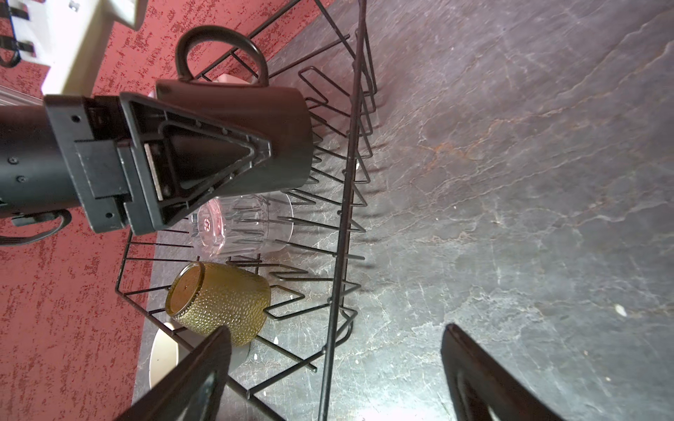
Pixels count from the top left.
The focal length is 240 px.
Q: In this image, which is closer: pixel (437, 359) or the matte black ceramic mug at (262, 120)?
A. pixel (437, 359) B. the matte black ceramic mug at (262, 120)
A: B
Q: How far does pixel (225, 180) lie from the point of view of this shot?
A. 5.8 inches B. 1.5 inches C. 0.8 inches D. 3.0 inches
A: A
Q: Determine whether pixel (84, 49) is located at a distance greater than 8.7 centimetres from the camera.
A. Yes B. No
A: A
